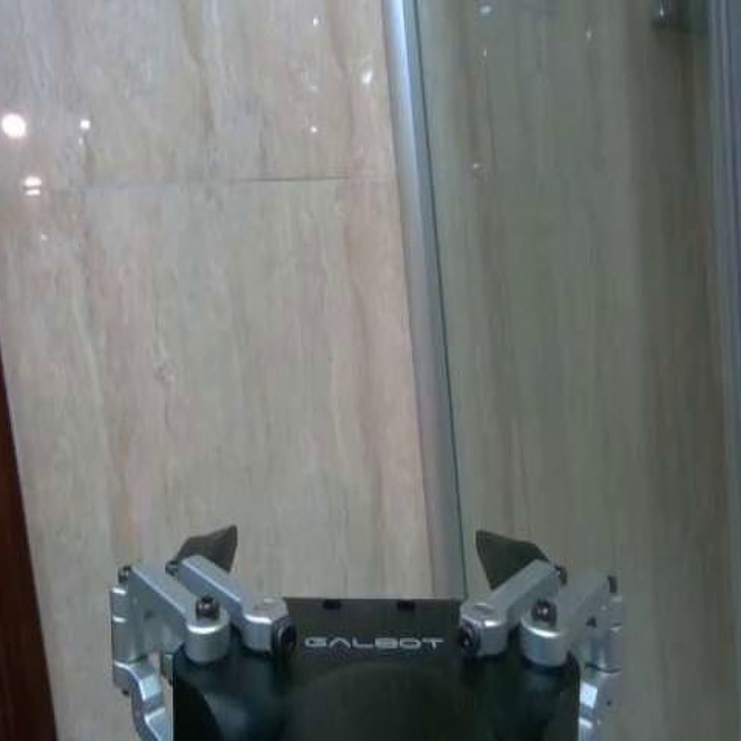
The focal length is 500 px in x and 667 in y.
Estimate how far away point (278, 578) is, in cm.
64.6
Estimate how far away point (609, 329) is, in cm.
51.2
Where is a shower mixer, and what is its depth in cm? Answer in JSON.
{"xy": [519, 663], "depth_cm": 12.4}
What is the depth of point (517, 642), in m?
0.13
